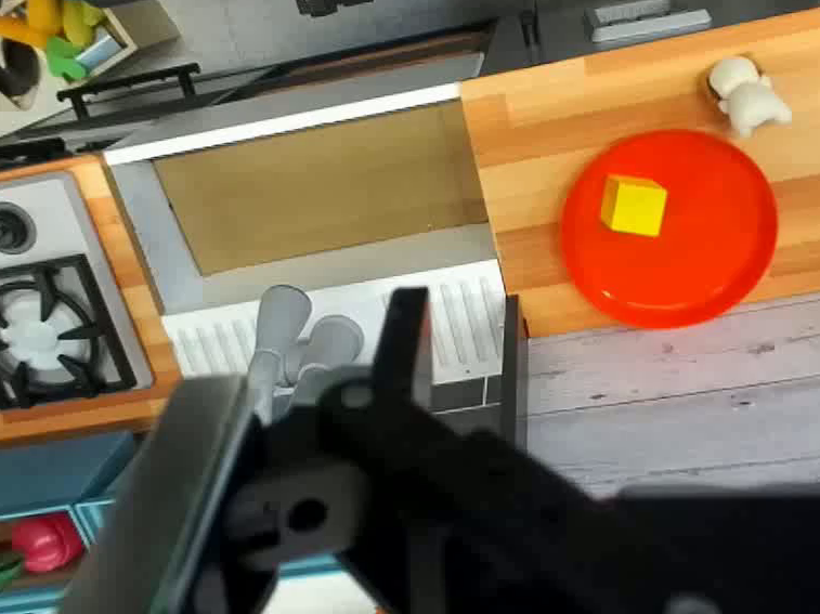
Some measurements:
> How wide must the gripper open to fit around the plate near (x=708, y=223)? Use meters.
About 0.187 m.
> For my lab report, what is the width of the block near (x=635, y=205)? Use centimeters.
About 5.4 cm.
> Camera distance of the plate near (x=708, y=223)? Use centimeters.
About 69.7 cm.
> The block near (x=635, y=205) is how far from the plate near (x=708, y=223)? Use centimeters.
About 7.5 cm.
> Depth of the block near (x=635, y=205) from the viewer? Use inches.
About 26.4 in.
